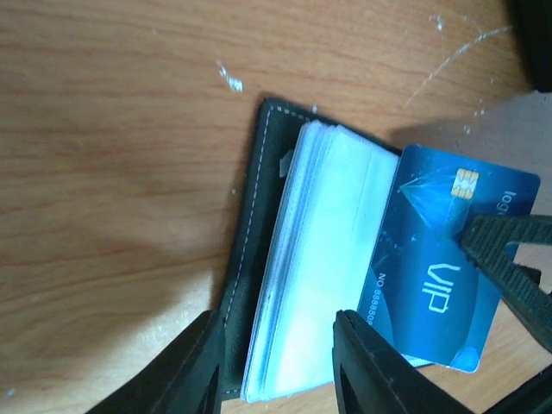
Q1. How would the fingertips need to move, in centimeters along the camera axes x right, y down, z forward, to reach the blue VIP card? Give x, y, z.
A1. (6.0, 0.2, 4.0)

